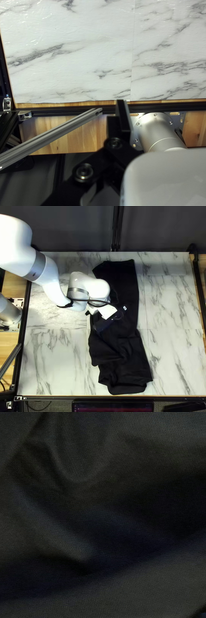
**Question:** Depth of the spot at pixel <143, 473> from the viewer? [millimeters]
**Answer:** Roughly 167 mm.

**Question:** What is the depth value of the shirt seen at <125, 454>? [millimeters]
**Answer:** Roughly 158 mm.

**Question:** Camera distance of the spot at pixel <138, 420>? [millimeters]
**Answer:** Roughly 149 mm.

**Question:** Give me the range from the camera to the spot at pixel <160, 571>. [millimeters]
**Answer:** Roughly 179 mm.

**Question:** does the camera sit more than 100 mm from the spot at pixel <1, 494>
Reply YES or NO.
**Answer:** YES.

